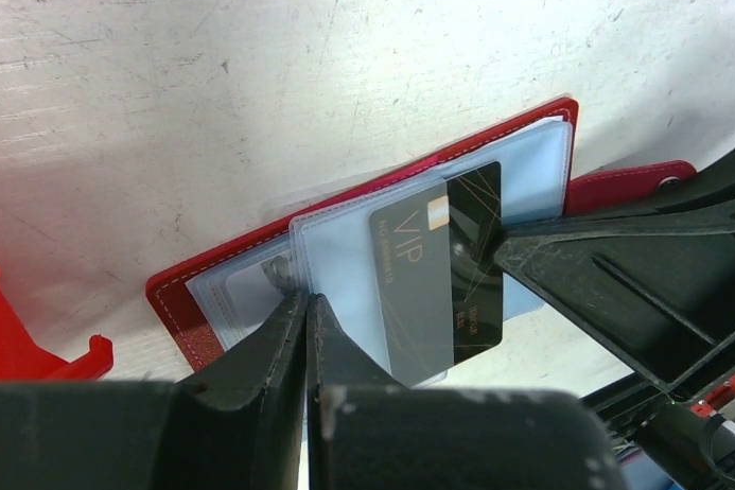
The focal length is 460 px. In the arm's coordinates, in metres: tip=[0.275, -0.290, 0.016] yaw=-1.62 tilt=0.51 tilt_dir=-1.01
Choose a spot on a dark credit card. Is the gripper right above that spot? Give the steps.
Dark credit card: at (427, 276)
Going straight down, the gripper lands at: (293, 280)
Gap right in the picture: about 0.049 m
Gap up in the picture: about -0.008 m
Picture right, in the arm's axes = (cos(yaw), sin(yaw)) = (cos(-1.62), sin(-1.62)) = (-0.049, -0.999)
Picture up, in the arm's axes = (-sin(yaw), cos(yaw)) = (0.999, -0.049)
Move = gap right * picture right + gap up * picture up = 0.049 * (-0.049, -0.999) + (-0.008) * (0.999, -0.049) = (-0.010, -0.049) m
Goal = tip + move = (0.275, -0.290) + (-0.010, -0.049) = (0.265, -0.339) m
Distance to move = sqrt((-0.010)^2 + (-0.049)^2) = 0.050 m
Lined up (within 0.02 m)? 0.050 >= 0.02, so no
